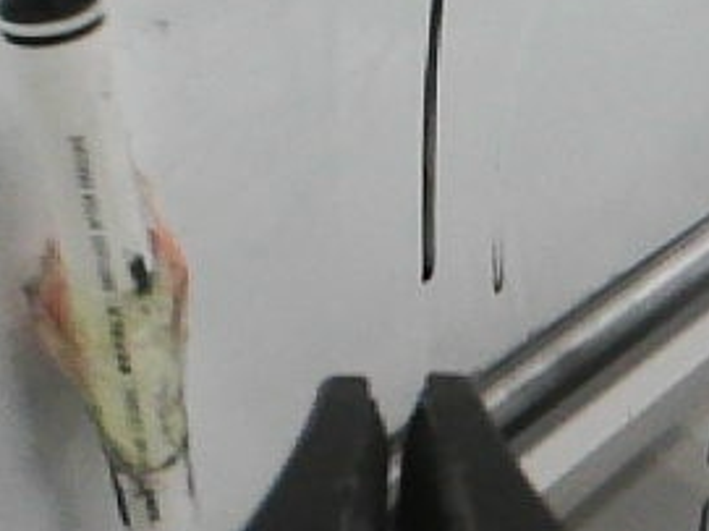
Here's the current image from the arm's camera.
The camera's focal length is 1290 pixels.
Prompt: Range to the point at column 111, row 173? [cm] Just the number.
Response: 20.5

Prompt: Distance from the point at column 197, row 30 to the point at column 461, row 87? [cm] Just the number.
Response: 7.8

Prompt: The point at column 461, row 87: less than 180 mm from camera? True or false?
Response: false

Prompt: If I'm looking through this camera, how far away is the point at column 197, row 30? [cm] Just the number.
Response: 23.3

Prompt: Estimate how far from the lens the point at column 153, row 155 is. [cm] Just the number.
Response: 23.9

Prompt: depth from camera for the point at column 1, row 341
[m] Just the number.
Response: 0.234

